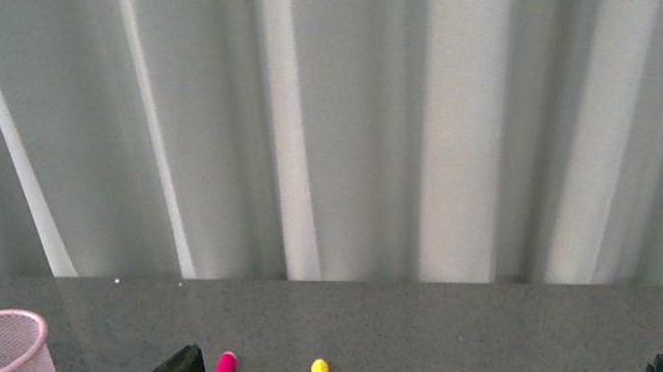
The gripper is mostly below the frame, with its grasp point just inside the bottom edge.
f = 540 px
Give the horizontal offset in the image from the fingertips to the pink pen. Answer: Left by 14.8 cm
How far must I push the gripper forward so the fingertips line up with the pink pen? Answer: About 30.1 cm
